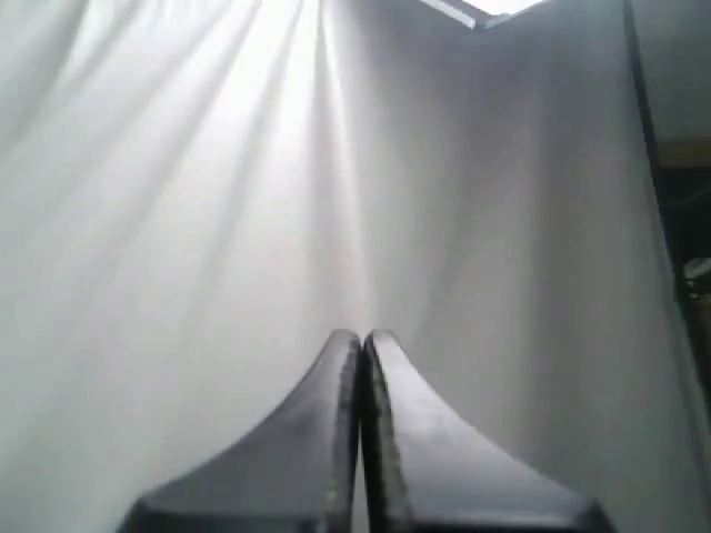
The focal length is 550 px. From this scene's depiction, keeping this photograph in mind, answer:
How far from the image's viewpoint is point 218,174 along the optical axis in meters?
1.009

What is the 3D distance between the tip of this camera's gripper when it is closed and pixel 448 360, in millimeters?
880

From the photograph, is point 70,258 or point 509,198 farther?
point 509,198

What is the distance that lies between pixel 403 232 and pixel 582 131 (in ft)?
1.735

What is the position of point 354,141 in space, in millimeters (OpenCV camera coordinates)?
(1, -209, 1115)

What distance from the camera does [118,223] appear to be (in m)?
0.963

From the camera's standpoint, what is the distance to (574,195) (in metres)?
1.199

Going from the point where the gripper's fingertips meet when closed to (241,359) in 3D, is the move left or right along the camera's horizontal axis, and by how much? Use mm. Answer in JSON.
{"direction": "left", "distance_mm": 193}

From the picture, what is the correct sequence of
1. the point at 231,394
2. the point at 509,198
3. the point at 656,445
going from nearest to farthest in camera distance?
the point at 231,394 < the point at 656,445 < the point at 509,198

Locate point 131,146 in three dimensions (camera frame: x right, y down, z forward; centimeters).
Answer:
(-40.4, -17.8, 100.0)

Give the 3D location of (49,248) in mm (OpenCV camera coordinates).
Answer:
(-520, 7, 943)

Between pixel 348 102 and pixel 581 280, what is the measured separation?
59.9 cm

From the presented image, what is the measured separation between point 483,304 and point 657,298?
390 millimetres

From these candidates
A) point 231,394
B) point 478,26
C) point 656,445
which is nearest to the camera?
point 231,394

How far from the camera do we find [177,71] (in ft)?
3.464

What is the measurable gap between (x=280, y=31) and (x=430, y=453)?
1.171m

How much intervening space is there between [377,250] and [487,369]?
0.955 feet

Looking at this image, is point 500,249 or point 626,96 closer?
point 500,249

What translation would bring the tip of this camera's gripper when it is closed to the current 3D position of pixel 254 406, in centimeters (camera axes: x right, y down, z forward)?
(-16.7, 23.8, 79.5)

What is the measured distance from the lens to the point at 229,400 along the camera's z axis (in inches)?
36.04

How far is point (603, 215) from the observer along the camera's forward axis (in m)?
1.193

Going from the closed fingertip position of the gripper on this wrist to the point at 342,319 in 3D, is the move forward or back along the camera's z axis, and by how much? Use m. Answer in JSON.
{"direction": "forward", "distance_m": 0.841}

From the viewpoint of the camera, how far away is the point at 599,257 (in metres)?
1.145

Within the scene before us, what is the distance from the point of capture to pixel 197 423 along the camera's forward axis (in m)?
0.907

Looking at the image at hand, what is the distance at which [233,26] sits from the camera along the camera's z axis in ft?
3.632

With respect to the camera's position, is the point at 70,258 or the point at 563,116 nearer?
the point at 70,258

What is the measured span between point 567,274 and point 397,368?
109.4 centimetres
